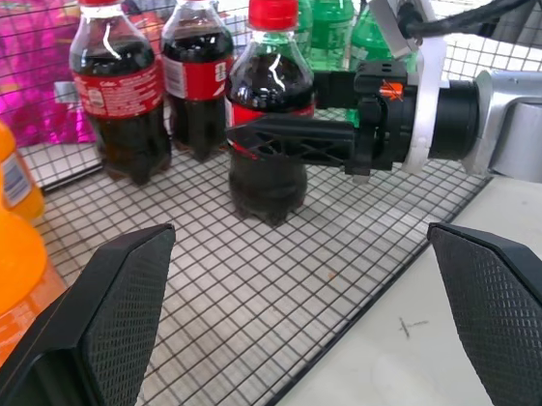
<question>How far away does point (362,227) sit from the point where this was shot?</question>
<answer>approx. 11.7 inches</answer>
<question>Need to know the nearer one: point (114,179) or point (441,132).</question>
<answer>point (441,132)</answer>
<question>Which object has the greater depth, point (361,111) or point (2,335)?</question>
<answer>point (361,111)</answer>
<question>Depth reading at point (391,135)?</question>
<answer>approx. 8.3 inches</answer>
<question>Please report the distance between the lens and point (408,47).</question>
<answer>approx. 8.3 inches</answer>
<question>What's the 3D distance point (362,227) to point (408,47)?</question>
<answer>approx. 5.4 inches</answer>
